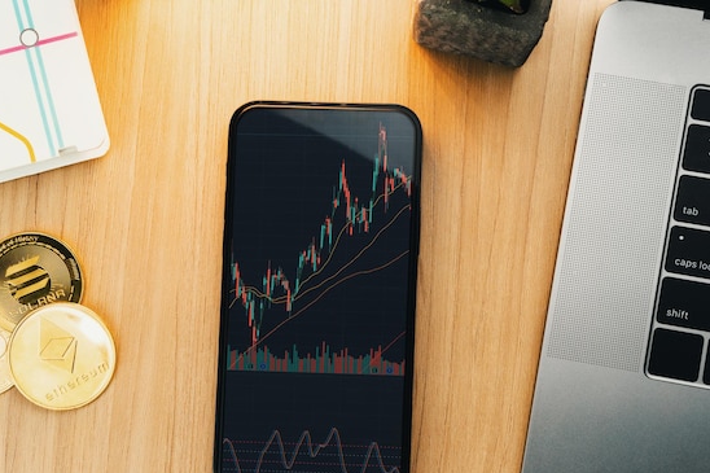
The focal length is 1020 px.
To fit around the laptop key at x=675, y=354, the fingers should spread 1.7 centimeters.
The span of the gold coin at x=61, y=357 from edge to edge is 4.0 centimeters.
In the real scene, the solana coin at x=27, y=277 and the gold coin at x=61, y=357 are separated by 3.3 centimeters, point to point.
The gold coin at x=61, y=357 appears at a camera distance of 37.8 centimeters.
